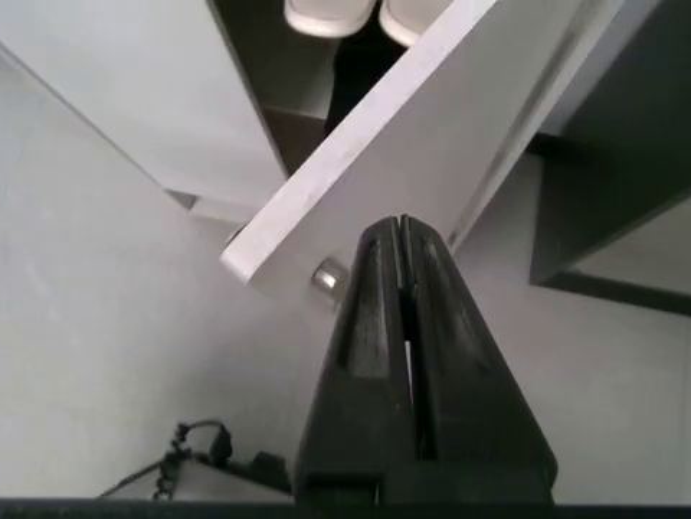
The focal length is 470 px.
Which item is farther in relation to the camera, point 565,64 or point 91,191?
point 91,191

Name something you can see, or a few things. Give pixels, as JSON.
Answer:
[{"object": "door panel", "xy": [398, 159]}]

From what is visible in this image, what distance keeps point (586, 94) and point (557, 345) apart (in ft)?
1.68

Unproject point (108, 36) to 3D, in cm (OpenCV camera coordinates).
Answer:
(-21.7, -20.5, 43.7)

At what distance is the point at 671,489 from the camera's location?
90.3cm

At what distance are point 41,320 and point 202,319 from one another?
391 mm

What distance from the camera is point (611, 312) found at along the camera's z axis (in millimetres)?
987

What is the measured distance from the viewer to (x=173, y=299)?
3.600ft

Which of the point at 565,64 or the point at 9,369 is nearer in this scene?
the point at 565,64

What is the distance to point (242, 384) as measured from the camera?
1.04 meters

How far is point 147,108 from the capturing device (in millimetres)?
551

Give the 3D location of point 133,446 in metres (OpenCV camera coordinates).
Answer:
(-0.463, 0.407, 1.042)

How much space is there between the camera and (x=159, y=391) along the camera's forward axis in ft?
3.47

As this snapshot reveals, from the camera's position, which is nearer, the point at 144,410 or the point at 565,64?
the point at 565,64

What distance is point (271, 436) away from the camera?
101.0cm

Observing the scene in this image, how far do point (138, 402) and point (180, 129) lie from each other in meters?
0.72

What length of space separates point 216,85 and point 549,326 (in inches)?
33.02

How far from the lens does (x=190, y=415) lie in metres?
1.04
